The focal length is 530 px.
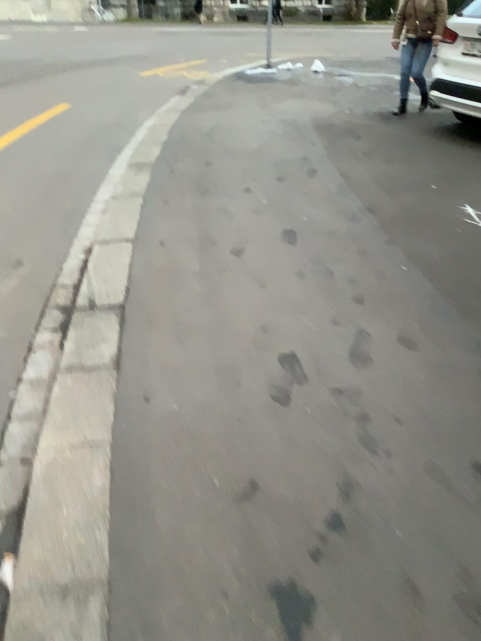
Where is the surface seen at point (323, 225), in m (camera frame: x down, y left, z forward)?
(-0.58, -0.55, 3.49)

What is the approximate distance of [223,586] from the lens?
1.33 metres

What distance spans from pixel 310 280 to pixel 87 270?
1.27 metres

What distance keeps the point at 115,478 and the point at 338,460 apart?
2.32 ft

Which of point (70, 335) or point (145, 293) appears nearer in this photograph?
point (70, 335)

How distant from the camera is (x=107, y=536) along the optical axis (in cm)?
147

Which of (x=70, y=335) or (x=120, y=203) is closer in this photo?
(x=70, y=335)

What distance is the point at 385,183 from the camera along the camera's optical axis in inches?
169

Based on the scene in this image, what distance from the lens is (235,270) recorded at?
2.93m

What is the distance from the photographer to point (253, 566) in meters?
1.38

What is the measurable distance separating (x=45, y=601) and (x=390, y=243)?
2.64 m

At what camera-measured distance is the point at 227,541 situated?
1.44 meters

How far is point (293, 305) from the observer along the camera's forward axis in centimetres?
258

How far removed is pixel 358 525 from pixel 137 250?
2.21 metres

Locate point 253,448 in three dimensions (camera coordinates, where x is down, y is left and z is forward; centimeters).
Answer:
(44, -4, 174)

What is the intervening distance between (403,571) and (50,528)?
0.97m

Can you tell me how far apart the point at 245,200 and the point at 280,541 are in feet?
9.47

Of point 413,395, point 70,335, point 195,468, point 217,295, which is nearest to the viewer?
point 195,468

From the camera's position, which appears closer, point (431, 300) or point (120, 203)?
point (431, 300)

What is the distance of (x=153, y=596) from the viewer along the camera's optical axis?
4.30 feet

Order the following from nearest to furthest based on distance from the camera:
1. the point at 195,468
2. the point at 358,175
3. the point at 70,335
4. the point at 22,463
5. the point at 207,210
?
the point at 195,468 < the point at 22,463 < the point at 70,335 < the point at 207,210 < the point at 358,175

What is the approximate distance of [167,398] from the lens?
6.55ft

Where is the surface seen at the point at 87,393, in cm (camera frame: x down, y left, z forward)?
(31, 59, 207)
